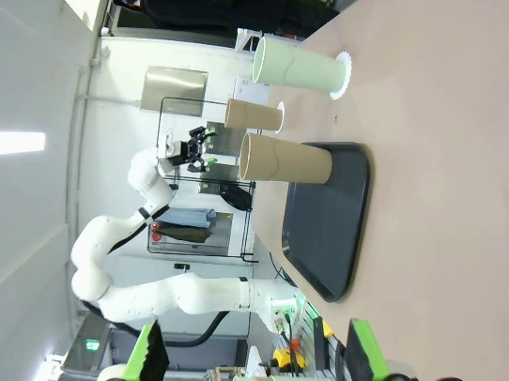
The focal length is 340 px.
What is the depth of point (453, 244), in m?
0.30
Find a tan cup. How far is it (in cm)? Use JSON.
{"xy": [269, 159], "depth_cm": 56.3}
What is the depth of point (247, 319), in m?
4.87
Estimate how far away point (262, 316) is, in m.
1.09
